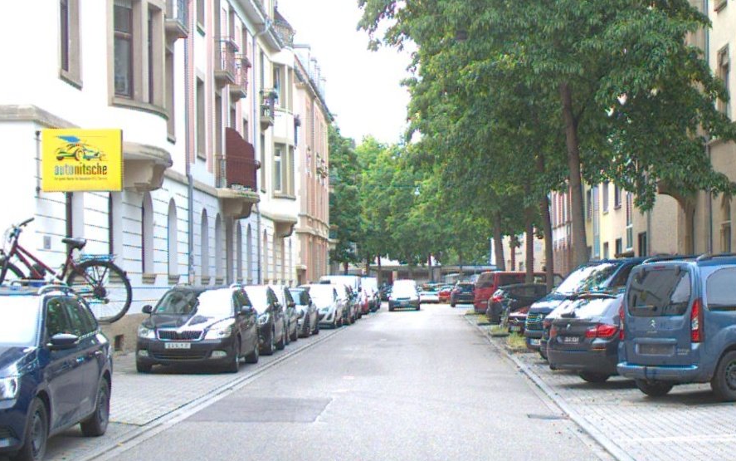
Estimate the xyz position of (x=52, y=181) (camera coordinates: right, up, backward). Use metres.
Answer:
(-5.26, 0.78, -23.01)

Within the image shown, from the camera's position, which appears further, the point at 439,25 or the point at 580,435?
the point at 439,25

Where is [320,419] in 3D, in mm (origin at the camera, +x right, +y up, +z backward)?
(-572, -2192, -16341)

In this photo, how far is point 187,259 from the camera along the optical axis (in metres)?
36.9

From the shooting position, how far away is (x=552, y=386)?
20995 millimetres

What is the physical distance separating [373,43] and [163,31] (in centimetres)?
538

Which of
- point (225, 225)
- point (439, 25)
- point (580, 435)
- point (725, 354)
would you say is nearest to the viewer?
point (580, 435)

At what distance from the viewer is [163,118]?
29976mm

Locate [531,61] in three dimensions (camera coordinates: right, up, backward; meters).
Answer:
(3.61, 3.57, -29.54)

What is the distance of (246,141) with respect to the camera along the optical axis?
165ft

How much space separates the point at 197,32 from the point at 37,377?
2882 centimetres

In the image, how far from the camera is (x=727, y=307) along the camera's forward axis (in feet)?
55.6

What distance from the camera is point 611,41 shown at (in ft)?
93.7

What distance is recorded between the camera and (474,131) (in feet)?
135

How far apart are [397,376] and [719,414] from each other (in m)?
9.14

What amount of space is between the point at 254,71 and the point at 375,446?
39927 mm

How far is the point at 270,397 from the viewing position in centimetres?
1942

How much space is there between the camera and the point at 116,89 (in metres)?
30.3

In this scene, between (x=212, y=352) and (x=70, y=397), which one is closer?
(x=70, y=397)

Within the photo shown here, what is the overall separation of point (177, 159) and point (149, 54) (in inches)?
253

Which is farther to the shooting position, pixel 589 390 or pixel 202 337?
pixel 202 337

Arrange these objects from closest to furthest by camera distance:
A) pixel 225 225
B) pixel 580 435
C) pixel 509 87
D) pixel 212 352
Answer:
pixel 580 435 → pixel 212 352 → pixel 509 87 → pixel 225 225

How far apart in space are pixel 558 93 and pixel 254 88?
21.8m
